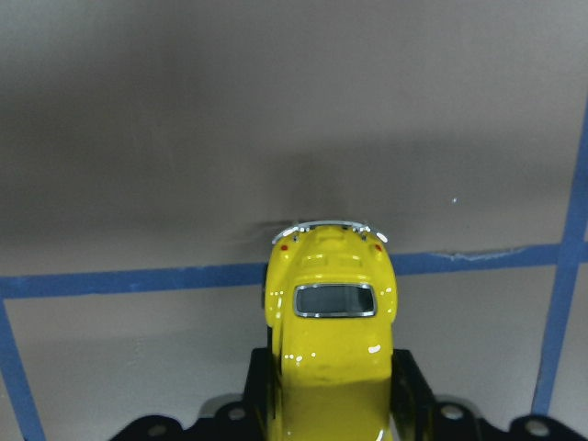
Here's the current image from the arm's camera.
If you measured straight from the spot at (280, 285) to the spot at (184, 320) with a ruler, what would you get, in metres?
Approximately 0.064 metres.
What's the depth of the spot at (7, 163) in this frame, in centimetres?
Approximately 15.6 centimetres.
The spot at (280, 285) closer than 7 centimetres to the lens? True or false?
False.
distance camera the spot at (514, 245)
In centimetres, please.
Approximately 18.0 centimetres.
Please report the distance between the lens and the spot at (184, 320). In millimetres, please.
Approximately 182 millimetres.
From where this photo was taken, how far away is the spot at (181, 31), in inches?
Approximately 5.7 inches.
